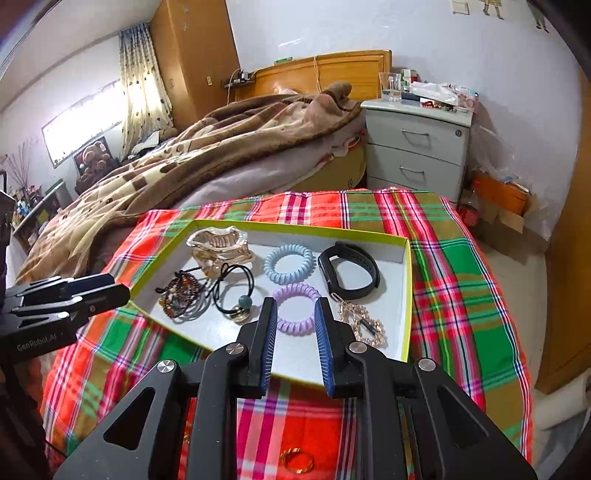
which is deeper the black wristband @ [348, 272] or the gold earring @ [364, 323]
The black wristband
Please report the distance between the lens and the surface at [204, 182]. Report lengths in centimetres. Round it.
About 54 centimetres
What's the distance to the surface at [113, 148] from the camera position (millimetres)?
About 1650 millimetres
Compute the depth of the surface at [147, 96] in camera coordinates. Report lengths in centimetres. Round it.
About 166 centimetres
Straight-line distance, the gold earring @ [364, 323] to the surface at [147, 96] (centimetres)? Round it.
About 280 centimetres
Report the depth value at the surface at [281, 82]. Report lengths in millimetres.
About 1314 millimetres
